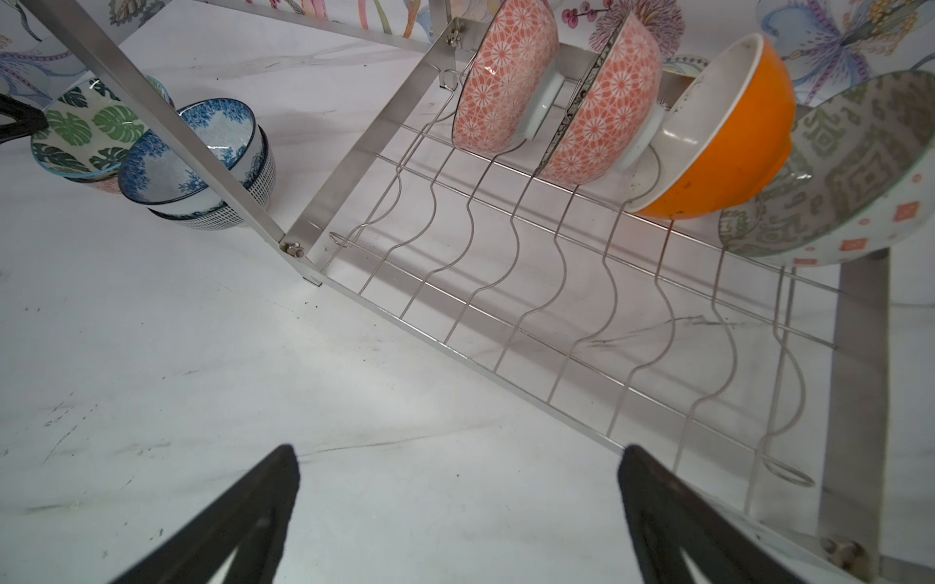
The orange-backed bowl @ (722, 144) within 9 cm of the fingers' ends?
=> No.
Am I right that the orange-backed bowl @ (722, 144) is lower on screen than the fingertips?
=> No.
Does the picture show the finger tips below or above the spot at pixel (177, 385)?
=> Below.
